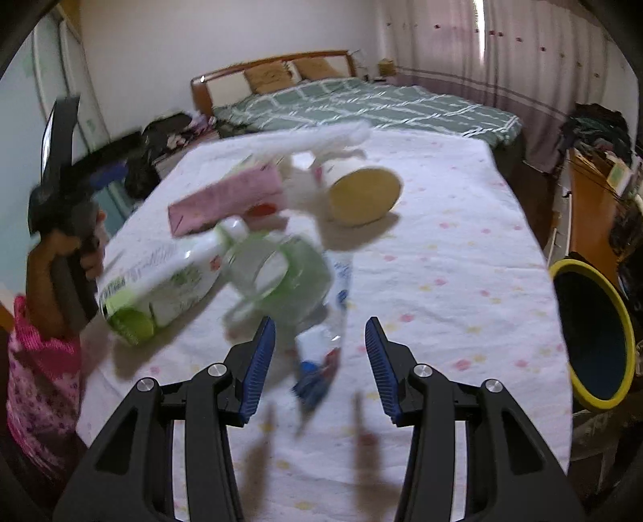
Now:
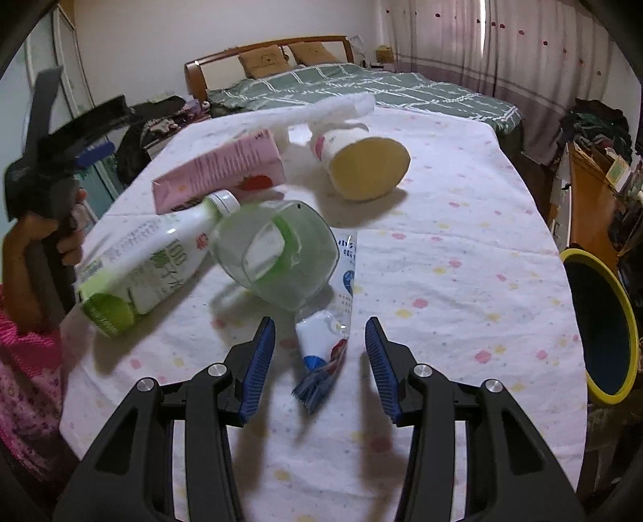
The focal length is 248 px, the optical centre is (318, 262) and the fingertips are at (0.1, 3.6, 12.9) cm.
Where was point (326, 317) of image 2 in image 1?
[322, 330]
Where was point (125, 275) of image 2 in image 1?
[147, 292]
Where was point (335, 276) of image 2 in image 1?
[330, 296]
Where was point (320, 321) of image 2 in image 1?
[316, 334]
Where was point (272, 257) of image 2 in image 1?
[277, 278]
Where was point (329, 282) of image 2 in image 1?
[324, 301]
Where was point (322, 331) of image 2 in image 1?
[318, 342]
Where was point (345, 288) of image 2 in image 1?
[340, 305]
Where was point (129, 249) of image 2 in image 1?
[149, 269]
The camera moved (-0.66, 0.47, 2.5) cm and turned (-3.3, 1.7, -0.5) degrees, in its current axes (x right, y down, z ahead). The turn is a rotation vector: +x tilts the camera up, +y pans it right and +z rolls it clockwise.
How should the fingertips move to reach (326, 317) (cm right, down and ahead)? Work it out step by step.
In image 1: (322, 330)
Lens distortion: small
With the camera's turn undone = (322, 330) rotated by (3.3, -1.7, 0.5) degrees = (314, 315)
Disparity in x = 314 − 326 = -12 px
Pixels from centre = 314 − 318 = -4 px
Depth = (focal length × move right − pixels from centre × move ahead) ÷ disparity = (248 × (-0.66) − (-4) × 2.5) ÷ (-12) = (-163.68 − (-10)) ÷ (-12) = -153.68 ÷ (-12) = 12.8 cm
Right of the camera = (x − centre x) × depth ÷ focal length = (326 − 318) × 12.8 ÷ 248 = 0.4 cm
Down from the camera = (y − centre y) × depth ÷ focal length = (317 − 262) × 12.8 ÷ 248 = 2.8 cm
Offset = (right, down, depth) − fingertips = (0.4, 2.8, 12.8) − (0.1, 3.6, 12.9) = (0.3, -0.8, -0.1) cm
Is that point where the fingertips would close? yes
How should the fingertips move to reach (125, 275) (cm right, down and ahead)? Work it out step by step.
In image 1: (147, 292)
Lens distortion: too large to triangulate
Estimated depth ≈ 13.0 cm
Right of the camera ≈ -13.1 cm
Down from the camera ≈ 0.8 cm
Offset = (right, down, depth) − fingertips = (-13.1, 0.8, 13.0) − (0.1, 3.6, 12.9) = (-13.2, -2.8, 0.1) cm
Is that point where the fingertips would close? no
